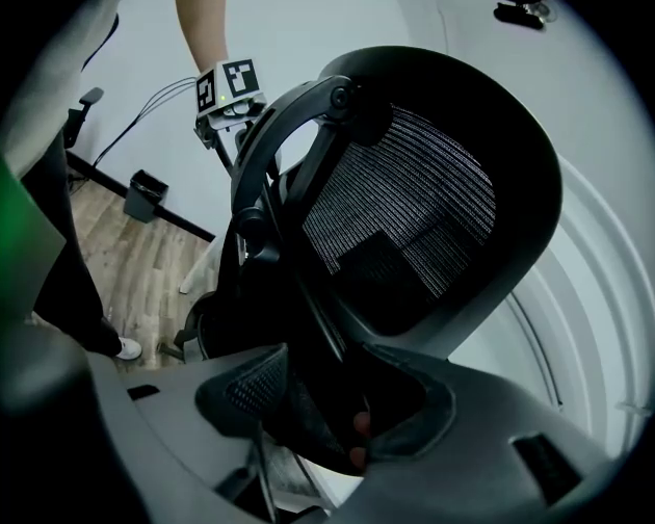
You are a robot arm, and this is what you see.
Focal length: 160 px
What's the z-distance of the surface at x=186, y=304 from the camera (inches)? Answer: ~33.2 in
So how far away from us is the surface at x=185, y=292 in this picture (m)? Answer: ~0.874 m
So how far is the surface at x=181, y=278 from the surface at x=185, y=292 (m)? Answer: ~0.121 m
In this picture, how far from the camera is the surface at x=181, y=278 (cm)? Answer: ~89.9 cm
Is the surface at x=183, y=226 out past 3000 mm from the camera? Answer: No
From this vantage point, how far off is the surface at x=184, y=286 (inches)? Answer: ~33.3 in
